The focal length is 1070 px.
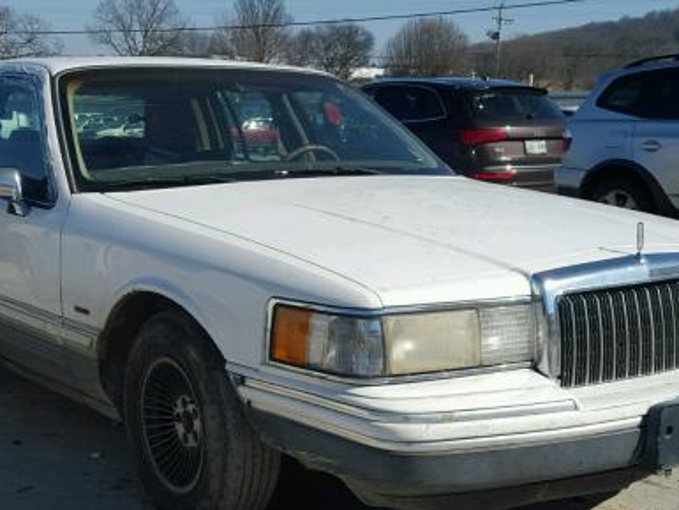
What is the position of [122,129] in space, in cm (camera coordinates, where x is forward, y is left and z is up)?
(441, 89, 52)

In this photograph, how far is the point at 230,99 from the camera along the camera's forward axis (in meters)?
4.68

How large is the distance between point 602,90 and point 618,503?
682cm

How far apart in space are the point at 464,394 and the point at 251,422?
26.8 inches

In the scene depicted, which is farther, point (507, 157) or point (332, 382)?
point (507, 157)

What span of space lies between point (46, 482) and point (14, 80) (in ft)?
5.94

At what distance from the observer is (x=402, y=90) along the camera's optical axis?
11.3 metres

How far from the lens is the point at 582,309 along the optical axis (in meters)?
3.19

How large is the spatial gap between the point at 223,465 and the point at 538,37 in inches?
2435

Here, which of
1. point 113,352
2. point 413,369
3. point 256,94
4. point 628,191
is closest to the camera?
point 413,369

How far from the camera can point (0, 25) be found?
50725mm

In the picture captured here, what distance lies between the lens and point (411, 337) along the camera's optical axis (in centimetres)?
298

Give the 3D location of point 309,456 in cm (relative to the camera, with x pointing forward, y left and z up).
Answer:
(306, 9, -58)

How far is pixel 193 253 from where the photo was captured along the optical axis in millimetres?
3443

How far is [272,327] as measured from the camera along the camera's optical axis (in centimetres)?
313

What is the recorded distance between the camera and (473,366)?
306 cm

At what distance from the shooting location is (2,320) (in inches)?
182

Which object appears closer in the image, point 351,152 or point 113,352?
point 113,352

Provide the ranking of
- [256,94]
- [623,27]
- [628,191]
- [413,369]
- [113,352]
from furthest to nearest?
[623,27] > [628,191] > [256,94] > [113,352] > [413,369]

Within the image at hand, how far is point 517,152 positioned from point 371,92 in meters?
2.12

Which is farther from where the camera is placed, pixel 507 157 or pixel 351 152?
pixel 507 157

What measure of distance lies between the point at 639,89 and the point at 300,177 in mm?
6326

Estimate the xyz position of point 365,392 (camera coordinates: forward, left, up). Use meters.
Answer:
(2.94, -0.07, -0.38)
